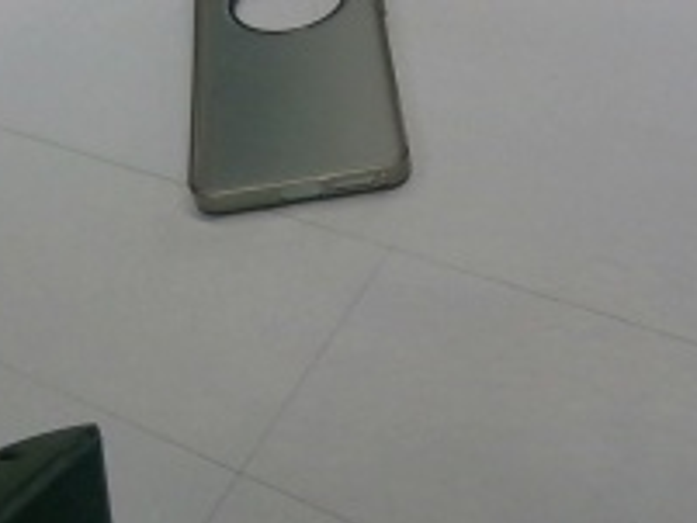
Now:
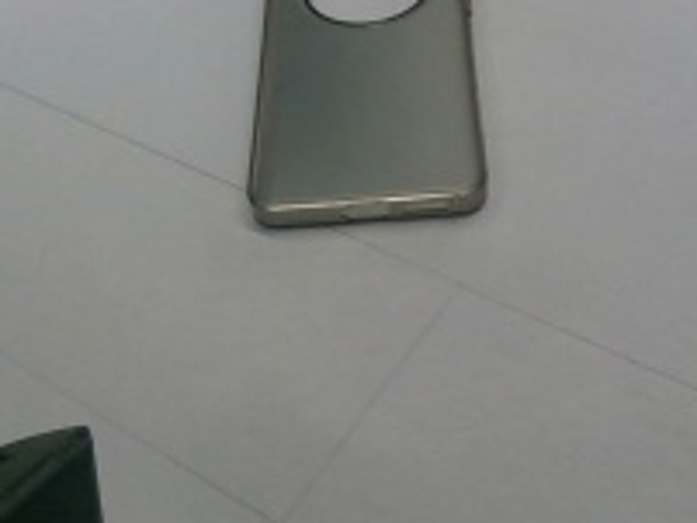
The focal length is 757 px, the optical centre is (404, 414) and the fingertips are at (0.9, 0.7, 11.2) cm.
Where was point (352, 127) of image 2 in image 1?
[283, 120]
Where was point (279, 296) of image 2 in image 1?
[225, 273]
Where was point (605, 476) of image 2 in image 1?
[535, 398]
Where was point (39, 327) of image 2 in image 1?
[0, 322]
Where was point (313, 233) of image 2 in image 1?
[252, 216]
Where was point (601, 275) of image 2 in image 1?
[520, 227]
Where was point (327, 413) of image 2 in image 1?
[277, 370]
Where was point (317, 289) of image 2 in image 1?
[260, 263]
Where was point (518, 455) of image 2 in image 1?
[455, 388]
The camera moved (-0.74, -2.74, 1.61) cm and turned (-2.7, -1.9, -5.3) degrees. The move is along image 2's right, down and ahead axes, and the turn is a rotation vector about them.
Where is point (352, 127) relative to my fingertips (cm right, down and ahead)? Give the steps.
Match in image 1: (283, 120)
Lens distortion: small
Without the rotation = (283, 120) rotated by (2.7, 1.9, 5.3) degrees = (336, 71)
Shift in y = 71 - 127 = -56 px
Pixels from centre = 71 - 414 = -343 px
Depth = (focal length * move down - pixels from centre * move ahead) / shift = (757 * (-2.74) - (-343) * 1.61) / (-56) = (-2074.18 - (-552.23)) / (-56) = -1521.95 / (-56) = 27.2 cm
Right of the camera = (x - centre x) * depth / focal length = (352 - 404) * 27.2 / 757 = -1.9 cm
Down from the camera = (y - centre y) * depth / focal length = (127 - 414) * 27.2 / 757 = -10.3 cm
From the fingertips = (right, down, depth) - fingertips = (-1.9, -10.3, 27.2) - (0.9, 0.7, 11.2) = (-2.8, -11.0, 16.0) cm
If I closed now, would that point be between the fingertips? no
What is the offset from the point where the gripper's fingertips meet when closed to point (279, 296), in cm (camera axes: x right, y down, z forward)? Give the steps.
Match in image 1: (225, 273)
Lens distortion: small
Without the rotation = (225, 273) rotated by (2.7, 1.9, 5.3) degrees = (265, 222)
Shift in y = 222 - 296 = -74 px
Pixels from centre = 222 - 414 = -192 px
Depth = (focal length * move down - pixels from centre * move ahead) / shift = (757 * (-2.74) - (-192) * 1.61) / (-74) = (-2074.18 - (-309.12)) / (-74) = -1765.06 / (-74) = 23.9 cm
Right of the camera = (x - centre x) * depth / focal length = (279 - 404) * 23.9 / 757 = -3.9 cm
Down from the camera = (y - centre y) * depth / focal length = (296 - 414) * 23.9 / 757 = -3.7 cm
From the fingertips = (right, down, depth) - fingertips = (-3.9, -3.7, 23.9) - (0.9, 0.7, 11.2) = (-4.8, -4.4, 12.7) cm
If I closed now, would that point be between the fingertips? no
